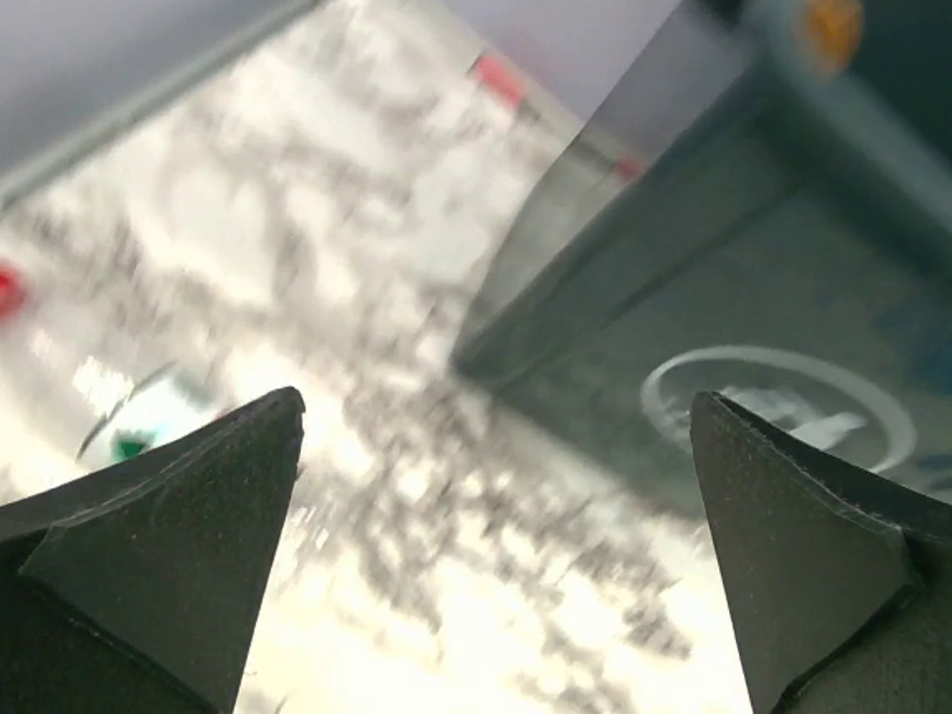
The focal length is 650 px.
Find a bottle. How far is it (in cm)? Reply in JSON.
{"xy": [148, 405], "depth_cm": 32.4}
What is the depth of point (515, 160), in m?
0.588
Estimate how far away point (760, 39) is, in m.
0.190
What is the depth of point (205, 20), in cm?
49.0
